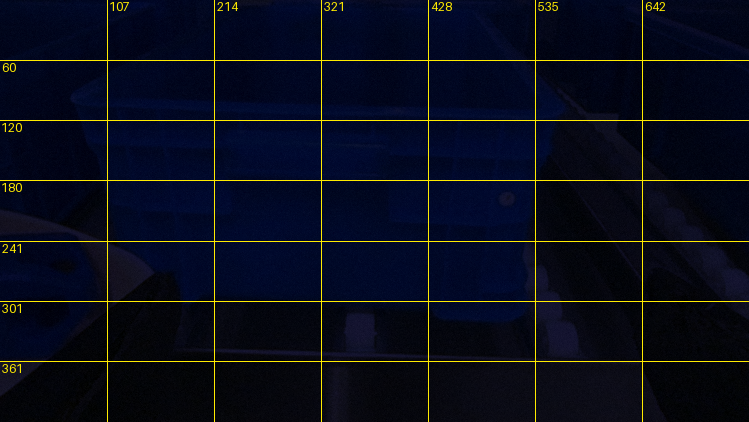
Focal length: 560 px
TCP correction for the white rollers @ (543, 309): right 0.14 meters, down 0.24 meters
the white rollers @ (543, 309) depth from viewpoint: 0.43 meters
